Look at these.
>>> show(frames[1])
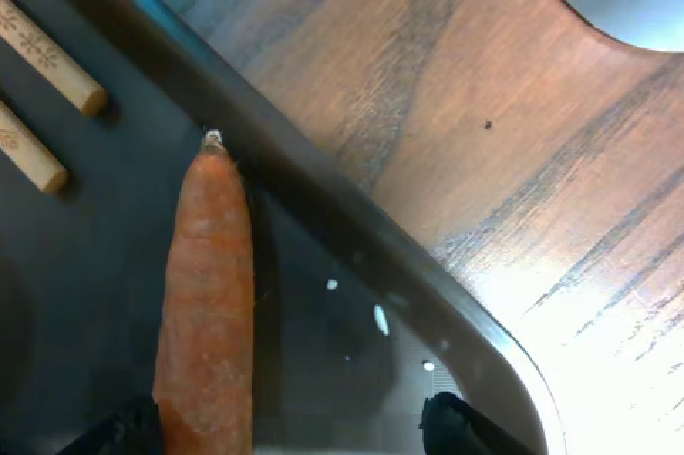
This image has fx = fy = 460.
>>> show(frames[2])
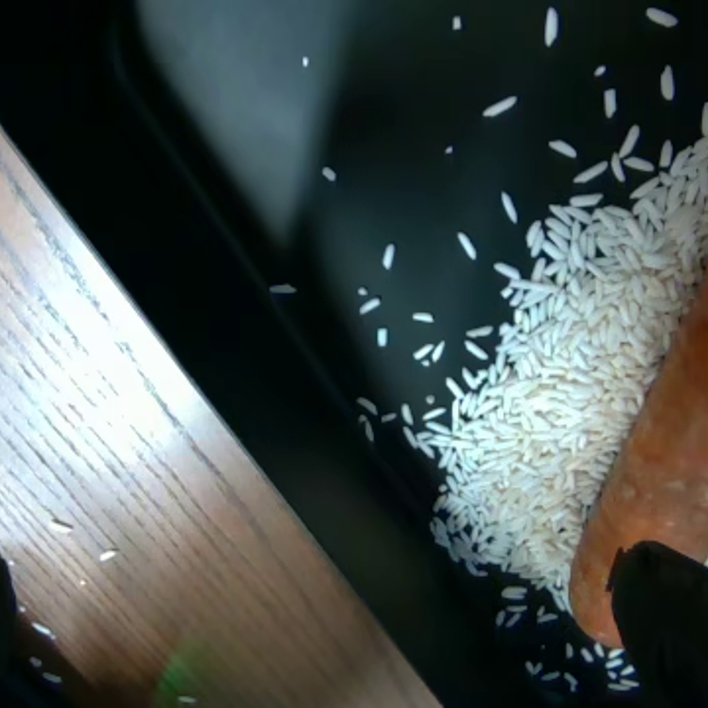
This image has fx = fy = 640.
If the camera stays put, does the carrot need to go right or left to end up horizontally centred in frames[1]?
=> Right
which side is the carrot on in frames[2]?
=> Right
